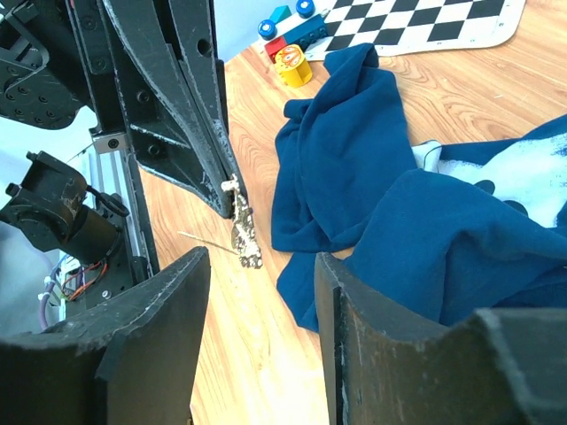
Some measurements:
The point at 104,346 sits 6.2 cm from the camera.
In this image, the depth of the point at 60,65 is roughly 25.7 cm.
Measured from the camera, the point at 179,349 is 10.5 cm away.
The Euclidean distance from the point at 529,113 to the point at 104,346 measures 41.1 cm.
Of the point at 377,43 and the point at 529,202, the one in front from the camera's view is the point at 529,202.
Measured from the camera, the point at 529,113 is 35.8 cm away.
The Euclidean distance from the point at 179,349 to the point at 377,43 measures 51.6 cm.
